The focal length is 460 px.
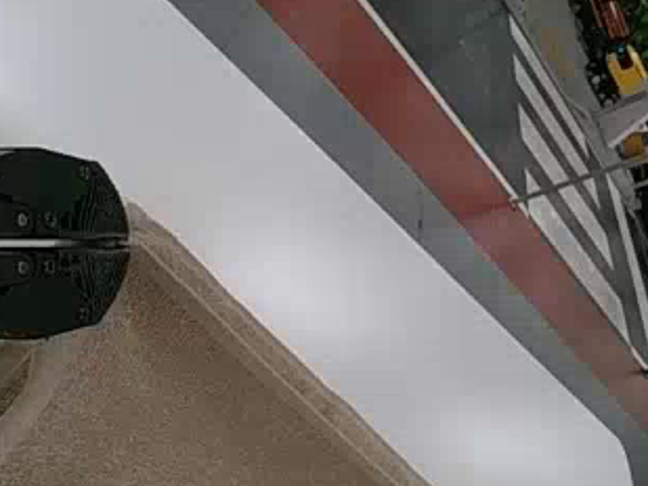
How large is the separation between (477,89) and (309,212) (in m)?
3.80

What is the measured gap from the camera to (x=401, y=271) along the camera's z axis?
48.4 centimetres

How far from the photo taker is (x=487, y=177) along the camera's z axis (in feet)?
10.73

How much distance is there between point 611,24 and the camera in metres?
9.74

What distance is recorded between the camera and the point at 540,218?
388.8 cm

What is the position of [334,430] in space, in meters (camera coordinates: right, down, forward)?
(0.007, 0.138, 0.334)

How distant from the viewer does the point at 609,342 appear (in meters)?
4.30

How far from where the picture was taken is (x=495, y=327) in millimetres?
609

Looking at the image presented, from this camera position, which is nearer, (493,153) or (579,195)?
(493,153)

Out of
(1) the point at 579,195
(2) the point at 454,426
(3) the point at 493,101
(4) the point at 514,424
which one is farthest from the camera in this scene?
(1) the point at 579,195

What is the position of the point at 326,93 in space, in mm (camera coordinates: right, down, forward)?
(5, -671, 2039)

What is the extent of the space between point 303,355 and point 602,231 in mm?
6190

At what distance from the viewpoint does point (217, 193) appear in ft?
1.08

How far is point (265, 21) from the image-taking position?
185.5 centimetres

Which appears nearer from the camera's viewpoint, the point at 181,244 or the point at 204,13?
the point at 181,244

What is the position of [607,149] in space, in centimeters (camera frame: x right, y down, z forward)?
(404.4, -134.4, 688.9)

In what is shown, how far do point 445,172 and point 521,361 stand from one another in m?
2.23

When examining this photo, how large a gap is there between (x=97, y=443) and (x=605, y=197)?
7.38 m

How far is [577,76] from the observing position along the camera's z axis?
26.244 ft

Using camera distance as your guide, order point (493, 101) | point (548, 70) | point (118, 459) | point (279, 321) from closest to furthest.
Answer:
point (118, 459) < point (279, 321) < point (493, 101) < point (548, 70)

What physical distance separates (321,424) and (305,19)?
2.12 meters

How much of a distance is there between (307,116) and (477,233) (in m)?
1.44

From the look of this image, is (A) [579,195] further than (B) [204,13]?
Yes
